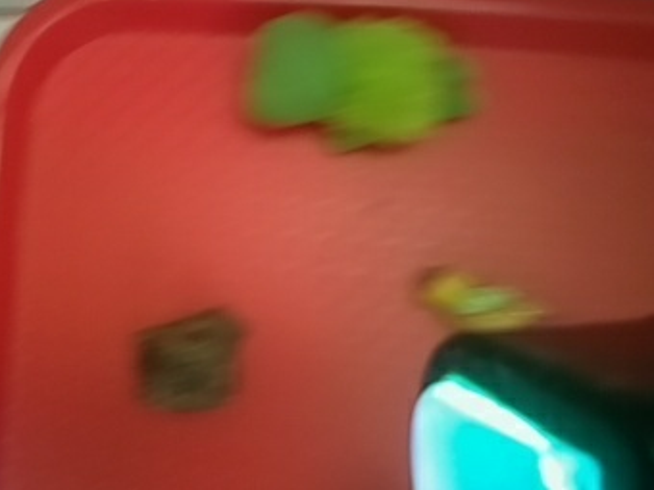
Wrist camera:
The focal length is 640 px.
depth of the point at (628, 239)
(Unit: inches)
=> 9.1 inches.
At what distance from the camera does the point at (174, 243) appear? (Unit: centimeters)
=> 21.6 centimeters.
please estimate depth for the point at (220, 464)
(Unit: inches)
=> 8.5 inches.
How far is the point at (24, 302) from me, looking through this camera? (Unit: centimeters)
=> 21.1 centimeters.
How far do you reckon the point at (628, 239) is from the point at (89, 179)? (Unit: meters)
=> 0.185 meters.
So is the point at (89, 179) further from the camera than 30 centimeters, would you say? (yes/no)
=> No.
